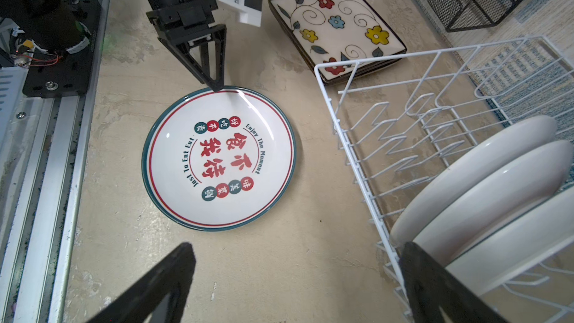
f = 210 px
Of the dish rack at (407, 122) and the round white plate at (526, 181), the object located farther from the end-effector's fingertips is the dish rack.
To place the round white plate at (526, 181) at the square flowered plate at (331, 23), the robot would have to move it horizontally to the left in the image.
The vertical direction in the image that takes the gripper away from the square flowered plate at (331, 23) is down.
